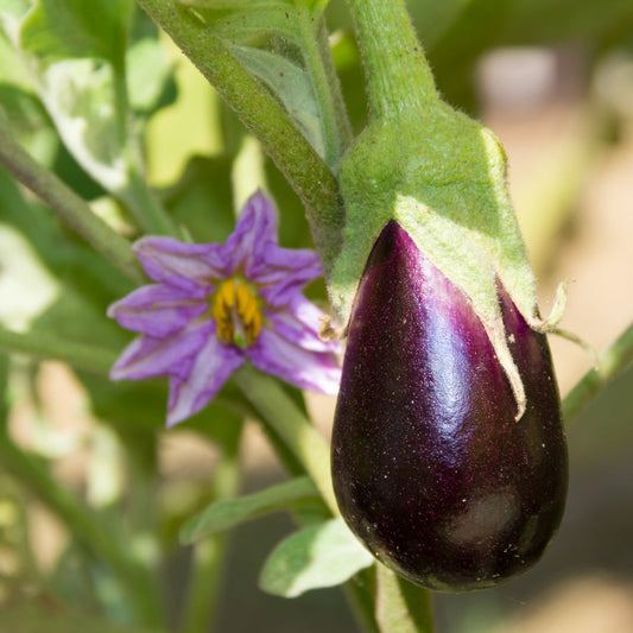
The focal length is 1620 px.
What is the true 3D distance from the spot at pixel (463, 520) to the fuzzy leaf at pixel (246, 508)? In cm, please. Reply in plain English.
Measured point to point, the spot at pixel (463, 520) and the fuzzy leaf at pixel (246, 508) are 6.6 centimetres apart.
Out of the glossy purple eggplant at pixel (443, 431) and the flower petal at pixel (163, 354), which one is the farther away? Reply in plain English.
Comparing the glossy purple eggplant at pixel (443, 431) with the flower petal at pixel (163, 354), the object at greater depth is the flower petal.
What's the camera depth reading for the purple flower? In cm, please. Reply in plain English.
Seen from the camera, the purple flower lies at a depth of 40.9 centimetres.
please estimate depth for the fuzzy leaf at pixel (246, 508)
In cm, please. Reply in plain English.
Along the camera's viewing axis, the fuzzy leaf at pixel (246, 508) is 38.4 centimetres out.
The spot at pixel (419, 469) and the flower center at pixel (236, 314): how much farther off is the second one? In cm, please. Reply in plain English.
Seen from the camera, the flower center at pixel (236, 314) lies further off than the spot at pixel (419, 469) by about 7.5 centimetres.
Distance, the glossy purple eggplant at pixel (443, 431) to the flower petal at pixel (163, 354)? In cm, please. Reply in plain English.
The real-world distance between the glossy purple eggplant at pixel (443, 431) and the flower petal at pixel (163, 354) is approximately 9.8 centimetres.
